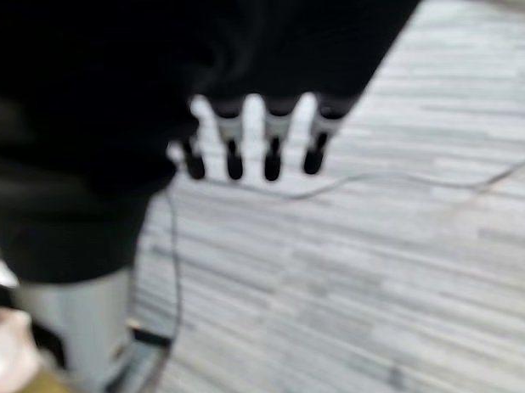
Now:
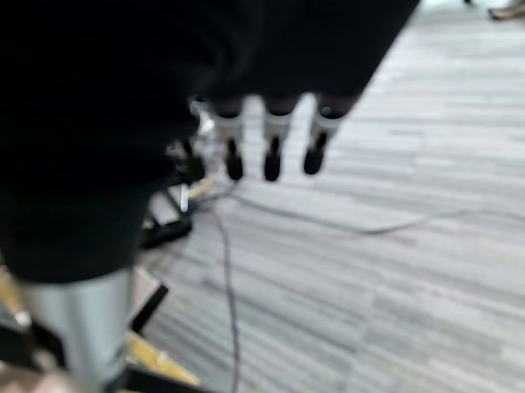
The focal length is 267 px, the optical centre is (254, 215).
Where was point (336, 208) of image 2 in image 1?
hidden
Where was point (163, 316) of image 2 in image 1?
hidden
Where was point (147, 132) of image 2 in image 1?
on the gripper
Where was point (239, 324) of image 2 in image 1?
[183, 281]
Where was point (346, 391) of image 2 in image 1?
[263, 323]
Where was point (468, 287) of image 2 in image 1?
[365, 236]
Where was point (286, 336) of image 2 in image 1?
[220, 287]
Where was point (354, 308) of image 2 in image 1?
[276, 260]
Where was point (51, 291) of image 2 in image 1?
on the gripper
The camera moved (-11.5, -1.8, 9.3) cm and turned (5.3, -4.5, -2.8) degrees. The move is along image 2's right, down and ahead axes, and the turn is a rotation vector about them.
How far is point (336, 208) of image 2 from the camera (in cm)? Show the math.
Same point in image 1: hidden, so can't triangulate
Depth by eye ≈ 79.8 cm
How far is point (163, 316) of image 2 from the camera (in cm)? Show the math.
Same point in image 1: hidden, so can't triangulate
Depth by eye ≈ 70.9 cm
